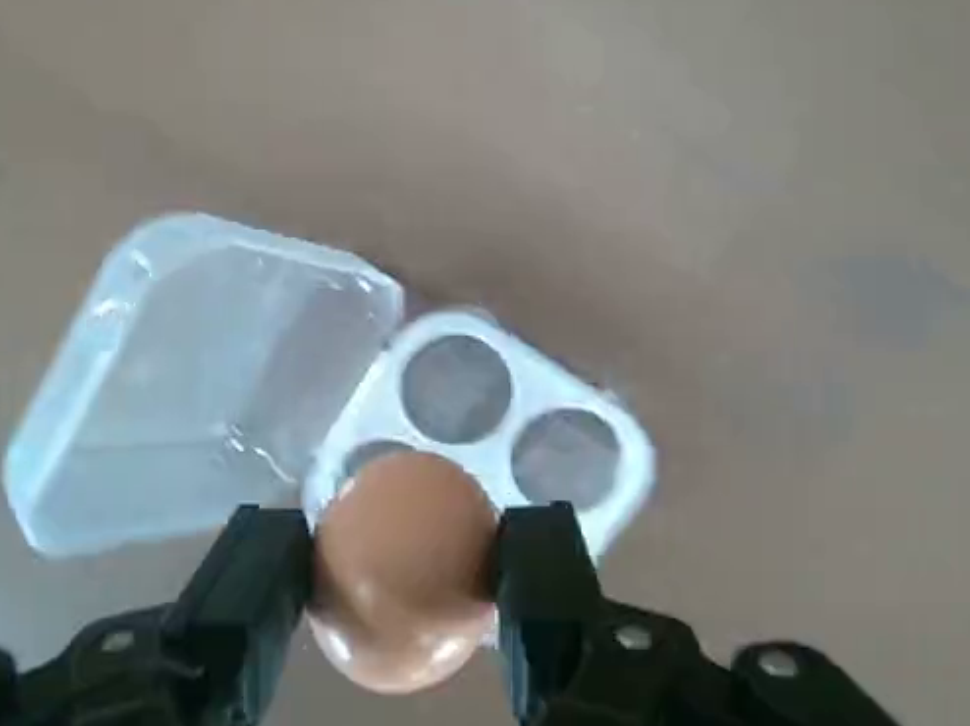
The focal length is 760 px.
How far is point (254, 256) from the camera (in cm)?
21.2
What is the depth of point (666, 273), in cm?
28.5
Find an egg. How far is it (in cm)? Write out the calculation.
Pixel: (401, 611)
Edge pixels: (399, 691), (404, 452)
Size in the image = sqrt((404 - 399)**2 + (691 - 452)**2) = 239 px
True size ~ 4.2 cm
Distance = focal length * true size / size in the image = 760 * 4.2 / 239 = 13.4 cm
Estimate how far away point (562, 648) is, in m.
0.104
